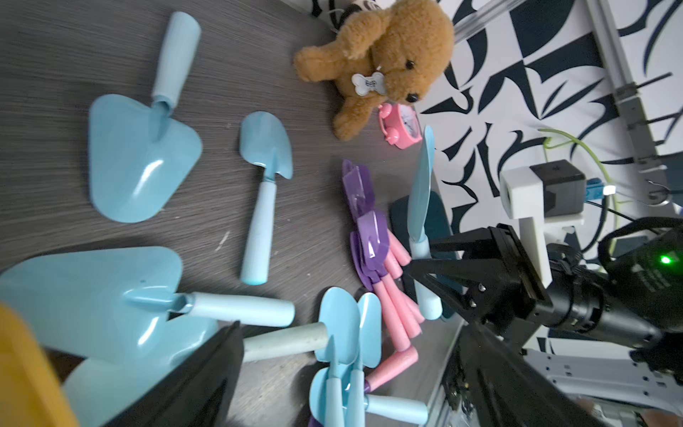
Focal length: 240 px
The pale handle seen at (304, 338) within 10 in of the fingers' ends?
=> Yes.
Looking at the gripper, is the blue shovel seen at (146, 150) off to its left or its right?
=> Left.
How far in the gripper's pointing direction does the blue shovel seen at (146, 150) lie beyond the fingertips?
=> About 4.8 in.
